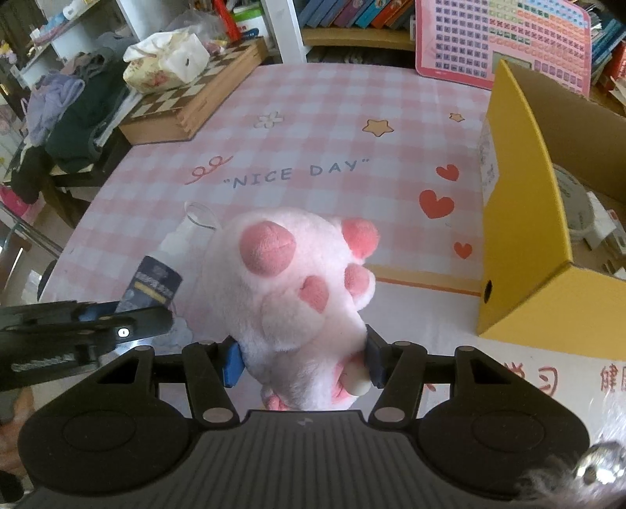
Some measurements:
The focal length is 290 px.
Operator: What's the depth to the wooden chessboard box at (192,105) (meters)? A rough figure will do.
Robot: 0.34 m
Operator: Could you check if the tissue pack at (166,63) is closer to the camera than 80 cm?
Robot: Yes
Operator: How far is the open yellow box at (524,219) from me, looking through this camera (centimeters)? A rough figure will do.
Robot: 13 cm
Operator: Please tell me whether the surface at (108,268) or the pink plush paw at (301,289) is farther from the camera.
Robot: The surface at (108,268)
